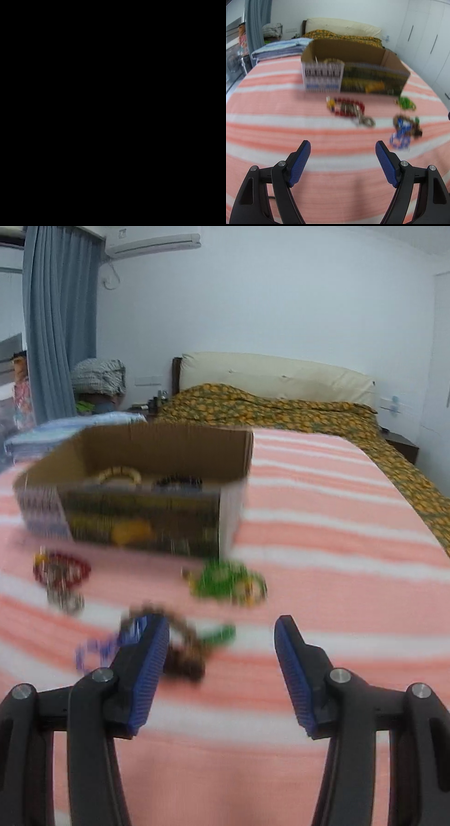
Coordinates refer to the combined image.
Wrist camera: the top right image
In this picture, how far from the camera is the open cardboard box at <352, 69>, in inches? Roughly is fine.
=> 8in.
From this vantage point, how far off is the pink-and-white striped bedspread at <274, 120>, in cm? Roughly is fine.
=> 19cm.
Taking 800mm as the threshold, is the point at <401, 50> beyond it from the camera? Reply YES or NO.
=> YES.
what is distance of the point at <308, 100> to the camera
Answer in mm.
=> 234mm.
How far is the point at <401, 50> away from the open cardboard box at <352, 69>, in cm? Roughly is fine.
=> 284cm.
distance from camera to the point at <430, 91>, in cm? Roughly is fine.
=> 37cm.
